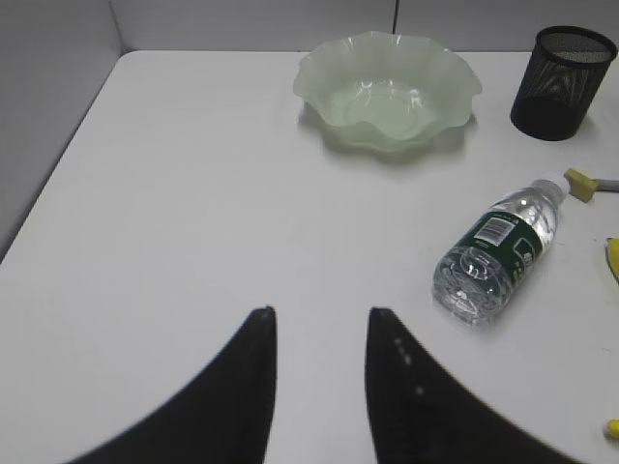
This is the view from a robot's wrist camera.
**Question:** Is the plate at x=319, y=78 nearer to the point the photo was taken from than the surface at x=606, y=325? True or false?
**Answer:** false

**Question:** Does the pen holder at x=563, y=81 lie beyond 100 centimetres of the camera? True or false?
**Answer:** false

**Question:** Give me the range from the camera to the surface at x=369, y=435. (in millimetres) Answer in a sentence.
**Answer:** The depth of the surface at x=369, y=435 is 335 millimetres.

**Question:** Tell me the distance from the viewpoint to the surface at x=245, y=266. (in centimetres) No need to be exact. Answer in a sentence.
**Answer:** The surface at x=245, y=266 is at a depth of 44 centimetres.

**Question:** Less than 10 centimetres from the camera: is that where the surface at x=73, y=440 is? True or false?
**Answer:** false

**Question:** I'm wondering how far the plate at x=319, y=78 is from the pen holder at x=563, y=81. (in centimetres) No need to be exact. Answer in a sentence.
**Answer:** The segment joining the pen holder at x=563, y=81 and the plate at x=319, y=78 has a length of 27 centimetres.

